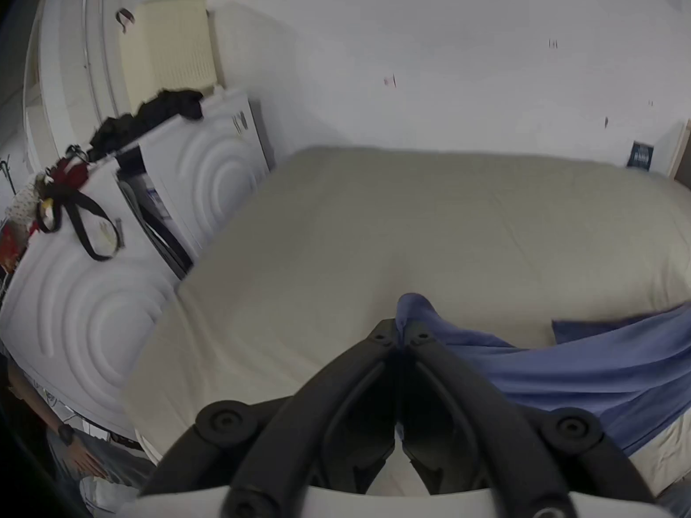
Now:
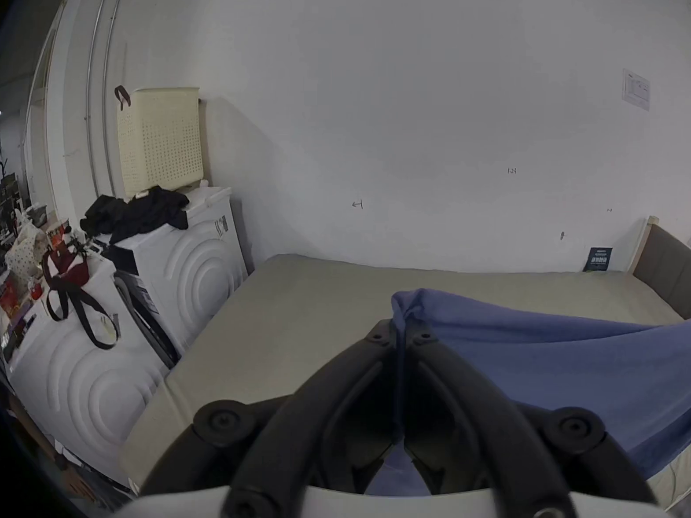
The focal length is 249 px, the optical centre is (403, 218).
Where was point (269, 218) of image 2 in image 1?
[291, 112]
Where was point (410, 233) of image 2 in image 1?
[448, 110]
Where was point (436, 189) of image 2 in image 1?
[474, 60]
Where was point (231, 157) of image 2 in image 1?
[245, 57]
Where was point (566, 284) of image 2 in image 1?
[612, 172]
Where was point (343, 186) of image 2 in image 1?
[372, 63]
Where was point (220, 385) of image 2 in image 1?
[239, 278]
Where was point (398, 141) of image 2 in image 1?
[430, 12]
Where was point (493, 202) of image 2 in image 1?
[534, 77]
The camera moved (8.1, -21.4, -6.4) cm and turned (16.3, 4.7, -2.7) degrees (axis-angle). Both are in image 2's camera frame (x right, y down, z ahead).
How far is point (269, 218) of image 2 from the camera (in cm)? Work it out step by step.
In image 1: (291, 112)
Lens distortion: too large to triangulate
Depth ≈ 111.9 cm
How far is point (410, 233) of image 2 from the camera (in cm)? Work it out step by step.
In image 1: (448, 110)
Lens distortion: too large to triangulate
Depth ≈ 109.5 cm
